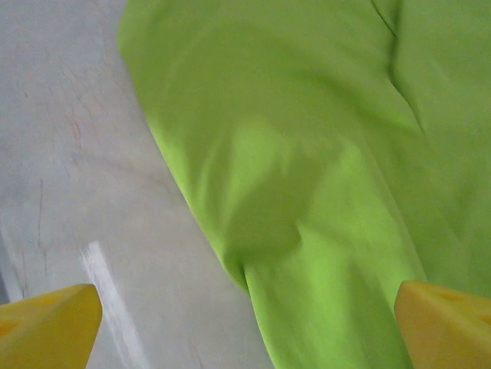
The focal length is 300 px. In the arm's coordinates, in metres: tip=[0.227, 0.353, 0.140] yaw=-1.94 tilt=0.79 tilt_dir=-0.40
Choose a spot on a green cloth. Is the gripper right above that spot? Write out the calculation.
Green cloth: pixel (321, 128)
Spot straight below the gripper: (242, 293)
Gap right in the picture ≈ 0.058 m
Gap up in the picture ≈ 0.109 m
Picture right, in the arm's axes = (cos(yaw), sin(yaw)) = (cos(-1.94), sin(-1.94)) = (-0.361, -0.933)
Picture up, in the arm's axes = (-sin(yaw), cos(yaw)) = (0.933, -0.361)
Move = gap right · picture right + gap up · picture up = 0.058 · (-0.361, -0.933) + 0.109 · (0.933, -0.361) = (0.081, -0.093) m
New position = tip + move = (0.227, 0.353) + (0.081, -0.093) = (0.308, 0.260) m
Length of the move = √(0.081² + (-0.093)²) = 0.123 m
Lined up (within 0.02 m)? 0.123 ≥ 0.02, so no
